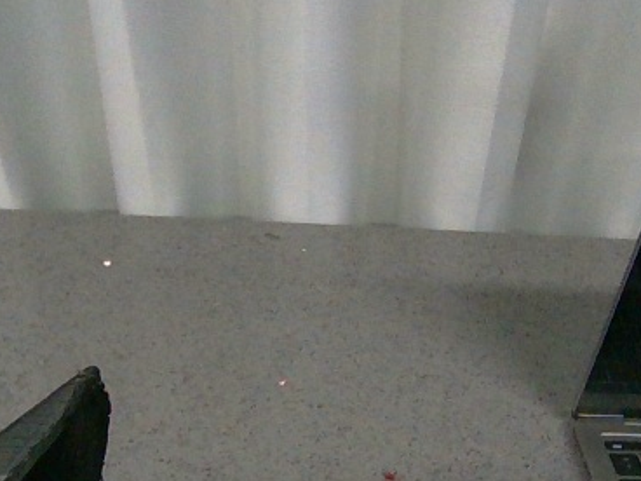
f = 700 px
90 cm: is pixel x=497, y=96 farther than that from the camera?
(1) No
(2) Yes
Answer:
(1)
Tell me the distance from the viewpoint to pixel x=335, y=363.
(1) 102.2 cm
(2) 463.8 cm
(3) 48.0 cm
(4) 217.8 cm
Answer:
(3)
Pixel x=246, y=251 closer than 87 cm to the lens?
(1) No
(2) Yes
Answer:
(2)
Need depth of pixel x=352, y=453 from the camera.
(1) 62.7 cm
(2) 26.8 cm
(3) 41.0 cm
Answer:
(3)
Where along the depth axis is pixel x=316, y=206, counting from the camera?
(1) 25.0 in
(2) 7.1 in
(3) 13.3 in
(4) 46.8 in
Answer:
(1)
